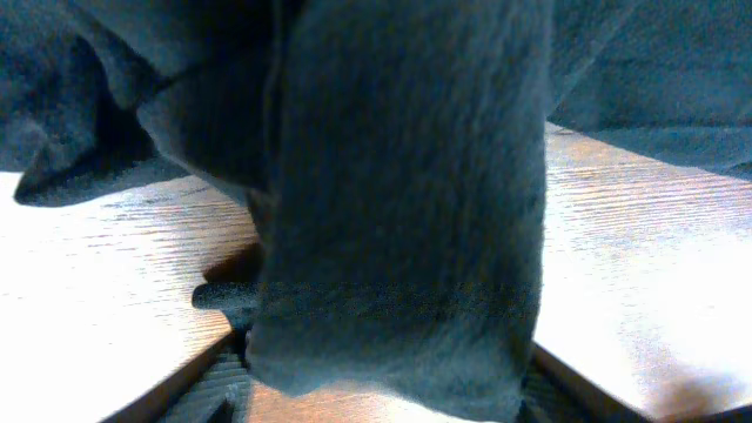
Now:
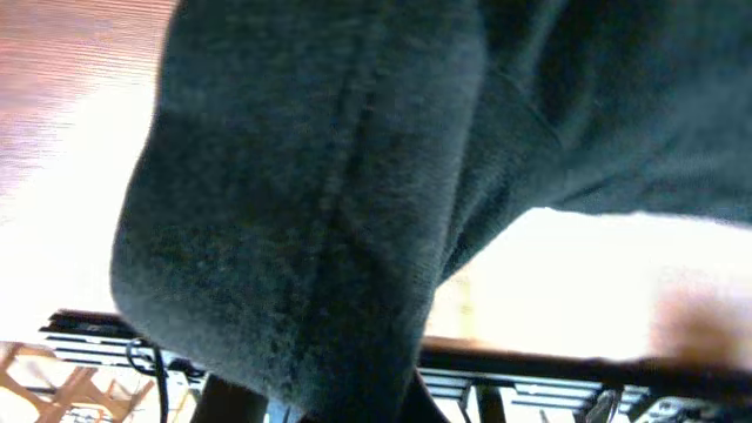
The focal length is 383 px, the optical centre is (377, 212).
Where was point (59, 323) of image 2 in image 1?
out of view
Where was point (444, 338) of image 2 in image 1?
out of view
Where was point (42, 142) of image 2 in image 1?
out of view
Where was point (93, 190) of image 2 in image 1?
out of view
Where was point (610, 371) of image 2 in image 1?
out of view
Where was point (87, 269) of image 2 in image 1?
out of view
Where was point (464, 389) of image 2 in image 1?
out of view
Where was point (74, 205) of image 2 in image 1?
out of view
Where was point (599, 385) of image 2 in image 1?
out of view
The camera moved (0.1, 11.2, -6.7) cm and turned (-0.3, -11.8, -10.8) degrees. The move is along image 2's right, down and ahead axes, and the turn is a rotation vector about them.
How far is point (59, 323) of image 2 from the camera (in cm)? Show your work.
Match in image 1: out of view, so can't triangulate
Depth ≈ 37.8 cm
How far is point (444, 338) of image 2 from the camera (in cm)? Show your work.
Match in image 1: out of view, so can't triangulate
Depth ≈ 36.7 cm
